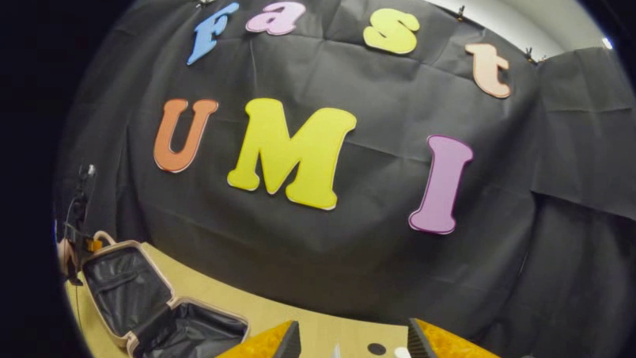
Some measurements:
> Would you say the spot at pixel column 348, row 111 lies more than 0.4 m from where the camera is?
yes
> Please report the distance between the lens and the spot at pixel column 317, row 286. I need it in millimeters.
795 mm
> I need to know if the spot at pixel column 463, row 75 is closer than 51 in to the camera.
yes
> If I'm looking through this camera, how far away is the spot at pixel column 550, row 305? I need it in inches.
19.6 in
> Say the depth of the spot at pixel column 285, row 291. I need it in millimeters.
814 mm
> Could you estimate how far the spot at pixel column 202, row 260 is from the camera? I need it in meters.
0.871 m
